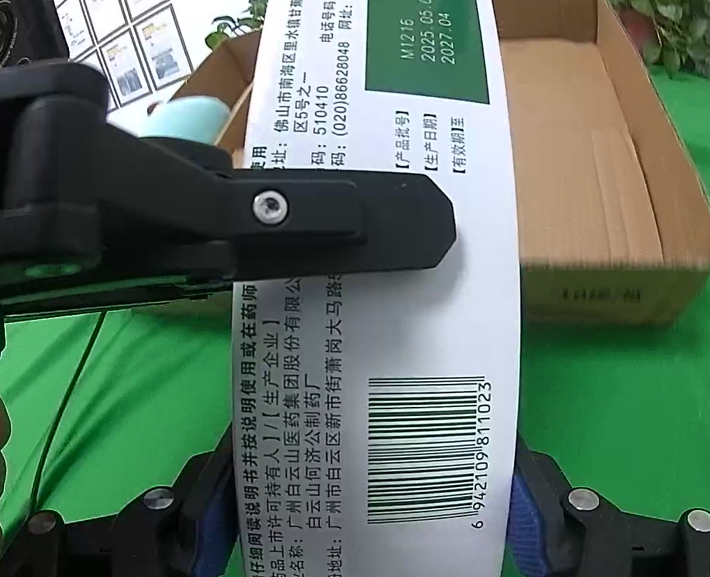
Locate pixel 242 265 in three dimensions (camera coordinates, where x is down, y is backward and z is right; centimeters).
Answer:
(-0.4, -7.3, -2.0)

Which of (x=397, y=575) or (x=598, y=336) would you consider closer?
(x=397, y=575)

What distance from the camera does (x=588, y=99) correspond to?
12.85 inches

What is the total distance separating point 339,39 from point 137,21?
76.84 inches

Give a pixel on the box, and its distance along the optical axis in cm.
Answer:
(428,318), 9.3 cm

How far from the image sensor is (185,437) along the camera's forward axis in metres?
0.244

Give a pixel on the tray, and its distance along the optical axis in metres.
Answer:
(677, 209), 0.210 metres

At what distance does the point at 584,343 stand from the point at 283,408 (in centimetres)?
20.2

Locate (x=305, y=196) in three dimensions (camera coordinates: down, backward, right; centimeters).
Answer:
(-1.6, -7.3, -0.9)

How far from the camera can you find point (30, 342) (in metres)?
0.391

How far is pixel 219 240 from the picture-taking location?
6.6cm

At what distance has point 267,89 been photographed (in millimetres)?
96

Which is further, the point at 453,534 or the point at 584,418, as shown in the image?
the point at 584,418

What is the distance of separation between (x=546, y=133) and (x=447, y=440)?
31.7 cm

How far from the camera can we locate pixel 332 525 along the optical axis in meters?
0.086

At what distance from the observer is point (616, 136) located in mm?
294

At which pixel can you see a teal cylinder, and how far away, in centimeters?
(186, 118), 35.4 centimeters

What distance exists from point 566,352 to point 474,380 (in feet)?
0.529

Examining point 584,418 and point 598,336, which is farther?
point 598,336

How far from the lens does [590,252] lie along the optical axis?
253mm
